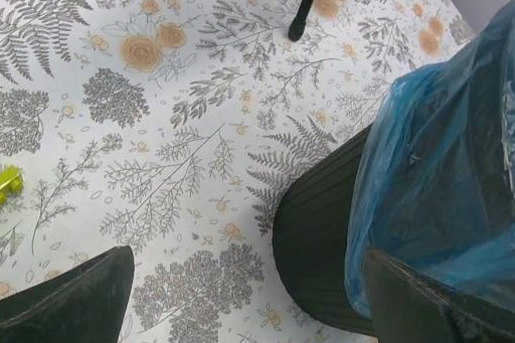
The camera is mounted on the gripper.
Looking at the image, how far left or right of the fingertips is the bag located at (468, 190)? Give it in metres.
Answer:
0.099 metres to the right, approximately.
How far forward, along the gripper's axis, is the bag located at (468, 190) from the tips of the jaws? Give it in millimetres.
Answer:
Approximately 39 millimetres.
